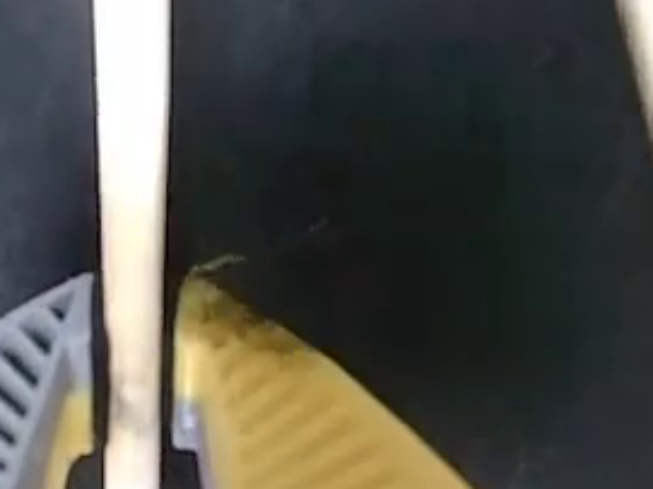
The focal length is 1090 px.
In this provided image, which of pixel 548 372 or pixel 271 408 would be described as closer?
pixel 271 408

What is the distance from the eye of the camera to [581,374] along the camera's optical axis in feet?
0.490

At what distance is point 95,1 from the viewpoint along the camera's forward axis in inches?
4.62

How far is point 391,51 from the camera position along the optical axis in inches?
4.90

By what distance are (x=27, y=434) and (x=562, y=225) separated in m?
0.070

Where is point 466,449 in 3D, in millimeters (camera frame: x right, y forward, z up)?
(18, 154, -27)

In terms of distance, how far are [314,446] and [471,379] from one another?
0.050m

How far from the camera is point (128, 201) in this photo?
0.423ft

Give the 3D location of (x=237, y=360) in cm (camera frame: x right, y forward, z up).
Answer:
(-0.9, 11.4, -1.2)

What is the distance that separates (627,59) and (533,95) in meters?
0.011

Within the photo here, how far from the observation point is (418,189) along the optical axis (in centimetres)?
13.4

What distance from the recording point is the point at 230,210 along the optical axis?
13.3 centimetres

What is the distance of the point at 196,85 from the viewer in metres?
0.124

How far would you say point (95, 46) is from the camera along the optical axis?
0.394 feet

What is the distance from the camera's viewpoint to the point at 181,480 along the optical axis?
0.470 ft

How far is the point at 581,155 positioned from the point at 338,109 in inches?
1.15

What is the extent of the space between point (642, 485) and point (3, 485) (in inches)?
3.75

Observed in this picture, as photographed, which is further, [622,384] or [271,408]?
[622,384]

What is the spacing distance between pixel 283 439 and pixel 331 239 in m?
0.038

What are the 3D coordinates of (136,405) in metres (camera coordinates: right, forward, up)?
(-0.023, 0.135, -0.020)
